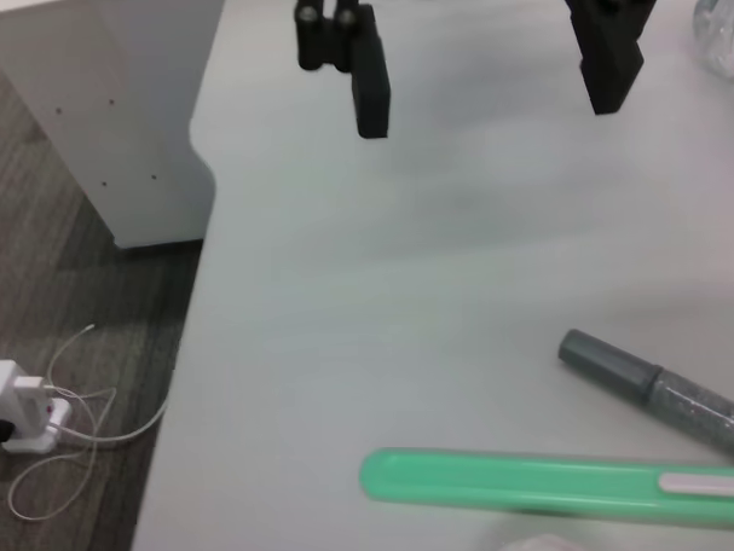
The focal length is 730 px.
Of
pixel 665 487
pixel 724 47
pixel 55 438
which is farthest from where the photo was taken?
pixel 55 438

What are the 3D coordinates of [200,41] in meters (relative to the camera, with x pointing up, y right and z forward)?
(0.260, -0.185, 0.820)

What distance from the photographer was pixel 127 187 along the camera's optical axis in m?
1.03

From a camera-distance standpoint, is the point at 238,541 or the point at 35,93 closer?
the point at 238,541

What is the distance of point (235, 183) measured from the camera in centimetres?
36.5

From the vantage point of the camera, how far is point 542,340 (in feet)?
0.87

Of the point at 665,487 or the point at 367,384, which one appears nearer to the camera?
the point at 665,487

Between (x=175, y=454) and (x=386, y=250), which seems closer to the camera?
(x=175, y=454)

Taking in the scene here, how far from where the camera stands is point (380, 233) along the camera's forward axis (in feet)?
1.05

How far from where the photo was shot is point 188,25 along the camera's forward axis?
805 mm

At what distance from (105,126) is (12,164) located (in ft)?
3.10

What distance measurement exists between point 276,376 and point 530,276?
0.349 feet

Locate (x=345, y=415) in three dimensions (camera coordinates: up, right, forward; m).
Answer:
(-0.050, -0.008, 0.262)

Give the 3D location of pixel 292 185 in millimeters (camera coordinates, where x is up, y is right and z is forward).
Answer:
(44, -36, 355)

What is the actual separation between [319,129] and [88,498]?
0.92m

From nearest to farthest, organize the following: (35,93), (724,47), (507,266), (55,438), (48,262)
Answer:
(507,266) → (724,47) → (35,93) → (55,438) → (48,262)

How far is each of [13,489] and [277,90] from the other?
0.98 meters

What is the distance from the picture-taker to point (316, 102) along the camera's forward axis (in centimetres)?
39.9

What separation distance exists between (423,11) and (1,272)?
1301mm

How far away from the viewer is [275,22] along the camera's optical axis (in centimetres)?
46.8

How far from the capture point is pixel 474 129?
0.36m

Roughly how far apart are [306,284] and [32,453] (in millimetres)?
1054

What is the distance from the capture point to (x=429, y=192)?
332 mm
